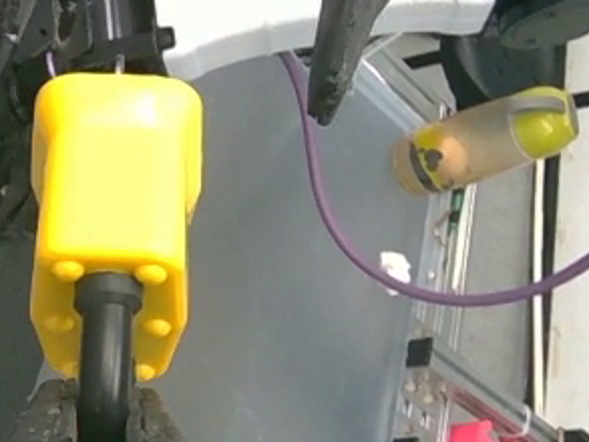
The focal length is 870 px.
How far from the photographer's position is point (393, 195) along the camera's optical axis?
3.150ft

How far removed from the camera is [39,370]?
1.879ft

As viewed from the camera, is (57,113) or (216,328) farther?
(216,328)

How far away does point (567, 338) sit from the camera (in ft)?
9.030

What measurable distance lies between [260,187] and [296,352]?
0.151 metres

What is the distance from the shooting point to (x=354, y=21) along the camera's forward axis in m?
0.191

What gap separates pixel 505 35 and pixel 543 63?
3.975 feet

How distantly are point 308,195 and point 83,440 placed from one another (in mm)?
735

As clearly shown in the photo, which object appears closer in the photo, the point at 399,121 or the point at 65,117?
the point at 65,117

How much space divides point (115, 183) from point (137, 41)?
0.413 metres

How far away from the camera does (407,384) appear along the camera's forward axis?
89.4 centimetres

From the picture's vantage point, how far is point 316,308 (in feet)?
2.684

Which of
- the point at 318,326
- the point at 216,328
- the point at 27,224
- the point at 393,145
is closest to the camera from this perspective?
the point at 27,224

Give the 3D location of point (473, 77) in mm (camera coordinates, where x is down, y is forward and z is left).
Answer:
(-231, 1536, -281)

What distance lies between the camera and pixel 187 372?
0.679 m

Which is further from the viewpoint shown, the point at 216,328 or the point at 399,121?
the point at 399,121

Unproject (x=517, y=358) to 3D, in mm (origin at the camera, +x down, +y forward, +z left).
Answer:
(396, 2612, -616)

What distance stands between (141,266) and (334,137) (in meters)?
0.785

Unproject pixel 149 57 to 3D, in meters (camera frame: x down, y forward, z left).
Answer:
(-0.098, 0.525, 0.088)

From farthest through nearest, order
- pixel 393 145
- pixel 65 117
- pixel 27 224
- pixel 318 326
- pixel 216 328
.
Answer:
pixel 393 145
pixel 318 326
pixel 216 328
pixel 27 224
pixel 65 117

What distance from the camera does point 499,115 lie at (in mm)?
904

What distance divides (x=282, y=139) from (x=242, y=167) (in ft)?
0.222

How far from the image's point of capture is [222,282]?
73.4 cm
